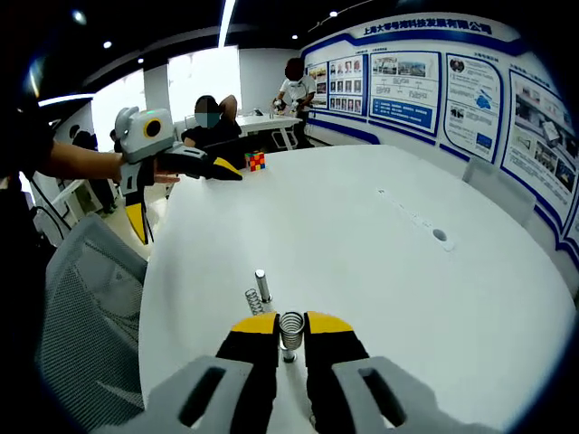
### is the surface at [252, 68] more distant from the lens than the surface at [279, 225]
Yes

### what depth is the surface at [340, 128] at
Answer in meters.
It's about 3.15 meters away.

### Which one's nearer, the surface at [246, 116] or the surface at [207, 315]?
The surface at [207, 315] is the nearer one.

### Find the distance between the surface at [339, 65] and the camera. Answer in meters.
It's roughly 2.41 meters from the lens.

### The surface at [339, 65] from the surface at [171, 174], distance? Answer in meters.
3.60 meters

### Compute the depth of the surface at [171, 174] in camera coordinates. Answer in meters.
The camera is 0.24 meters from the surface at [171, 174].

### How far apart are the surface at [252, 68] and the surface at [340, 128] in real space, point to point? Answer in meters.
Close to 2.57 meters.

